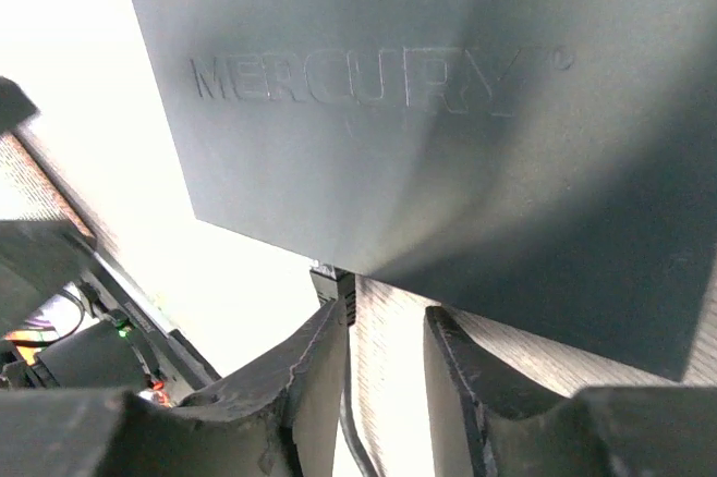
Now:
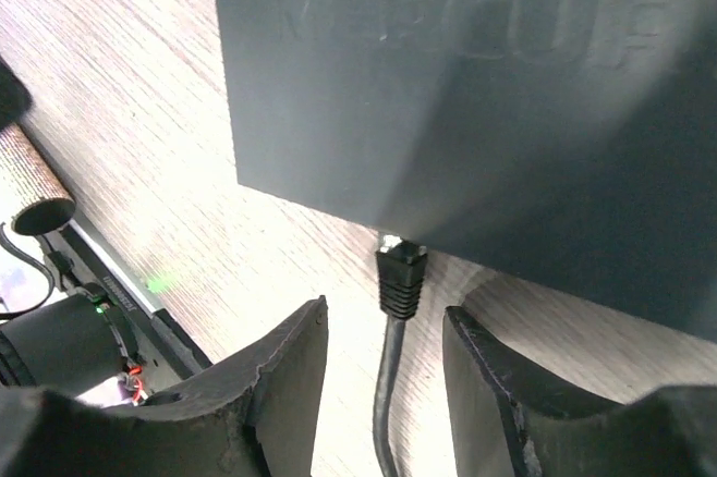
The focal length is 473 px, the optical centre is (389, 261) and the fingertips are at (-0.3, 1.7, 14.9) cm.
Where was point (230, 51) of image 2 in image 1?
[170, 109]
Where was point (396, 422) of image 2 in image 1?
[366, 420]
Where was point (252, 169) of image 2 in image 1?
[202, 205]
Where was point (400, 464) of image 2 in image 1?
[377, 460]
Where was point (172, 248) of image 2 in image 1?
[176, 275]
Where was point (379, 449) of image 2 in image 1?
[350, 444]
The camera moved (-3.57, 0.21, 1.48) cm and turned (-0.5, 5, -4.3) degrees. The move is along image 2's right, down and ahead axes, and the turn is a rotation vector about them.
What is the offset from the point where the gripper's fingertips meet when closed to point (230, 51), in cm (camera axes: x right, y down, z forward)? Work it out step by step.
Same point in image 1: (170, 109)
Lens distortion: small
Without the rotation = (170, 109) rotated by (0.5, -5, 4.3) degrees = (130, 79)
Shift in x = 130 − 230 = -100 px
Pixels from centre = 130 − 389 = -259 px
Depth = (focal length × move right − pixels from centre × move ahead) / shift = (473 × (-3.57) − (-259) × 1.48) / (-100) = (-1688.61 − (-383.32)) / (-100) = -1305.29 / (-100) = 13.1 cm
Right of the camera = (x − centre x) × depth / focal length = (230 − 389) × 13.1 / 473 = -4.4 cm
Down from the camera = (y − centre y) × depth / focal length = (51 − 261) × 13.1 / 473 = -5.8 cm
Offset = (right, down, depth) − fingertips = (-4.4, -5.8, 13.1) − (-0.3, 1.7, 14.9) = (-4.1, -7.5, -1.8) cm
Between the fingers? no
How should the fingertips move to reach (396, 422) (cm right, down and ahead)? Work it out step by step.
Same point in image 1: (366, 420)
Lens distortion: small
Without the rotation = (366, 420) rotated by (0.5, -5, 4.3) degrees = (313, 413)
Shift in x = 313 − 396 = -83 px
Pixels from centre = 313 − 389 = -76 px
Depth = (focal length × move right − pixels from centre × move ahead) / shift = (473 × (-3.57) − (-76) × 1.48) / (-83) = (-1688.61 − (-112.48)) / (-83) = -1576.13 / (-83) = 19.0 cm
Right of the camera = (x − centre x) × depth / focal length = (396 − 389) × 19.0 / 473 = 0.3 cm
Down from the camera = (y − centre y) × depth / focal length = (422 − 261) × 19.0 / 473 = 6.5 cm
Offset = (right, down, depth) − fingertips = (0.3, 6.5, 19.0) − (-0.3, 1.7, 14.9) = (0.6, 4.8, 4.1) cm
Between the fingers? no
